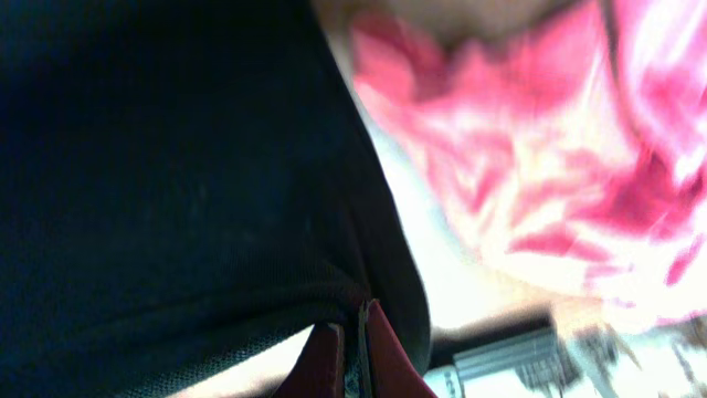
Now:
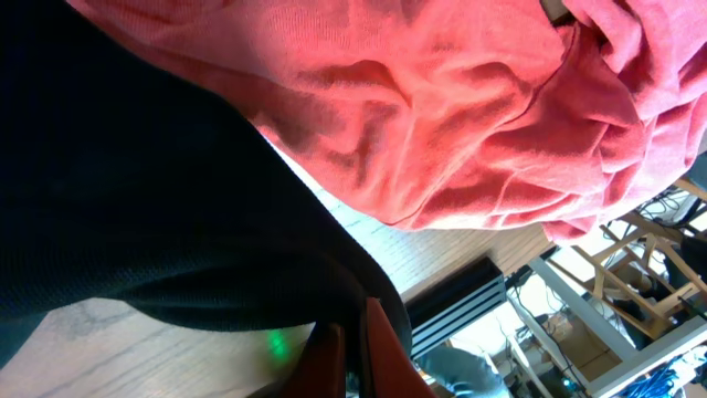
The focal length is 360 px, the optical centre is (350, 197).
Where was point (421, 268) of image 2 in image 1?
[488, 298]
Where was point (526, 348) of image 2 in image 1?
out of view
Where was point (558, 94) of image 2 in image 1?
[629, 183]
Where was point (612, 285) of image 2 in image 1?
out of view
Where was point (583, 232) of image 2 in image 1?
[637, 305]
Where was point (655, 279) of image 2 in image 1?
out of view
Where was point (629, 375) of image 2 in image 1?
out of view
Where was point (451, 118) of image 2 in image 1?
[544, 182]
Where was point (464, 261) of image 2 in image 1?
[524, 305]
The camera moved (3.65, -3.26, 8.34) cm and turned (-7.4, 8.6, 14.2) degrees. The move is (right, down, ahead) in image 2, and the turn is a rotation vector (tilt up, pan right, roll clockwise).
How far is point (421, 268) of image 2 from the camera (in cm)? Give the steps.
In image 1: (488, 298)
Lens distortion: small
Corrected for the turn = (488, 298) rotated by (7.4, -8.6, -14.2) degrees = (441, 219)
Disparity in y = 219 - 268 = -49 px
Pixels from centre = 219 - 197 = 22 px
Depth = (focal length · move down - pixels from centre · move ahead) / disparity = (360 · (-3.26) - 22 · 8.34) / (-49) = (-1173.6 - 183.48) / (-49) = -1357.08 / (-49) = 27.7 cm
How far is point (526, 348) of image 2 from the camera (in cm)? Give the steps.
In image 1: out of view, so can't triangulate
Depth by eye ≈ 277.7 cm
